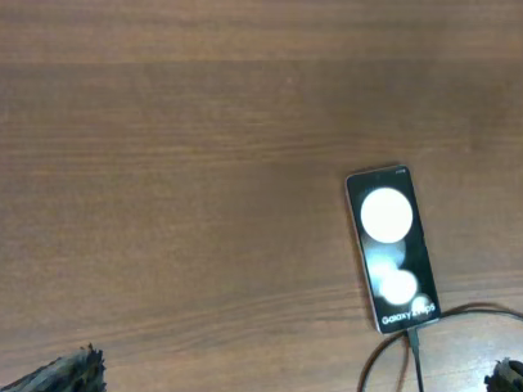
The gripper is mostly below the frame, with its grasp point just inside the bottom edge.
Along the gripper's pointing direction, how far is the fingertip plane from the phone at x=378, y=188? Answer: approximately 33.3 cm
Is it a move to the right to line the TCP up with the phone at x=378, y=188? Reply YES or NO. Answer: YES
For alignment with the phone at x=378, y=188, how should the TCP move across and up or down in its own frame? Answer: right 7.6 cm and down 7.6 cm
